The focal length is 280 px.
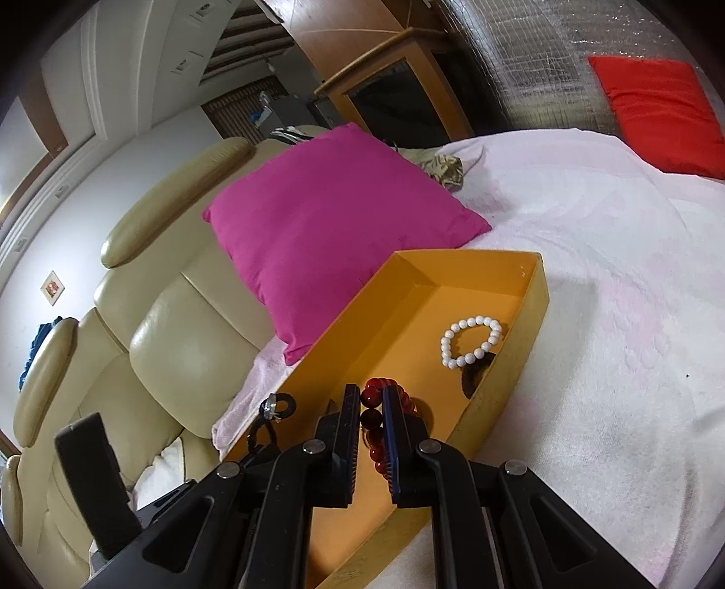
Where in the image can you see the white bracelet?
[471, 342]

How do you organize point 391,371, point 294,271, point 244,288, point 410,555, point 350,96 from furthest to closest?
point 350,96 → point 244,288 → point 294,271 → point 391,371 → point 410,555

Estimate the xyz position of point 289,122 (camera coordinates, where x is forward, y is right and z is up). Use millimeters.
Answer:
(3264, -1151, 2930)

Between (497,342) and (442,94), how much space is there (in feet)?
2.463

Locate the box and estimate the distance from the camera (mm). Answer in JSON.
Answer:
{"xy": [534, 308], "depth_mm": 208}

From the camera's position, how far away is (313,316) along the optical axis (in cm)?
38.5

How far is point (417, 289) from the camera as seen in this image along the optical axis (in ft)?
1.237

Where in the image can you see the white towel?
[611, 317]

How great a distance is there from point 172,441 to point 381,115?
1.138 metres

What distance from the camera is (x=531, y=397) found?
193 millimetres

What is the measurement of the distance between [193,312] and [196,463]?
0.973ft

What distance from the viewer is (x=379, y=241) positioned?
380mm

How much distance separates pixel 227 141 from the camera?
0.580 metres

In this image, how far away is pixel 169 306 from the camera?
447 millimetres

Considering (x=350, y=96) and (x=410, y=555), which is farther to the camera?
(x=350, y=96)

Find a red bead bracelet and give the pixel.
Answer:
[378, 424]

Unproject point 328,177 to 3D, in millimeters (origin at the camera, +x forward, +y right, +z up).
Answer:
(396, -61, 223)

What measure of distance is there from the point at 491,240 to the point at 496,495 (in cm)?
38.9

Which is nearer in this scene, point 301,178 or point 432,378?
point 432,378

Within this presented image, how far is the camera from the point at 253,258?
1.281 feet

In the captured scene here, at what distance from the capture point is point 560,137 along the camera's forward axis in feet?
1.213
